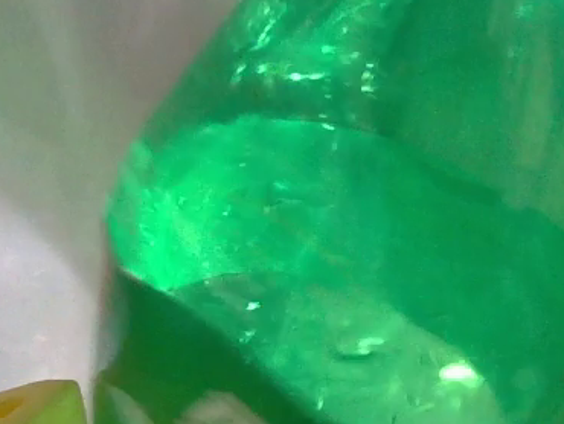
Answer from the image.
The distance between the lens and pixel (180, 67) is 9.3 cm.
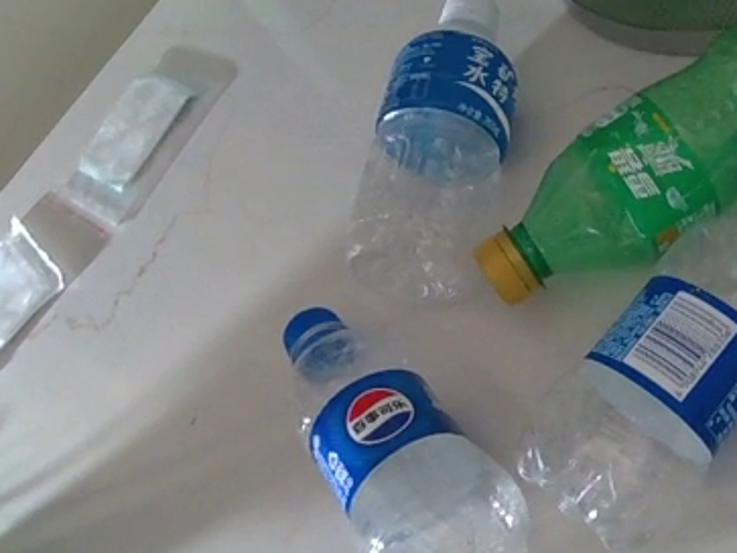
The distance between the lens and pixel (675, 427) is 25.5 cm.
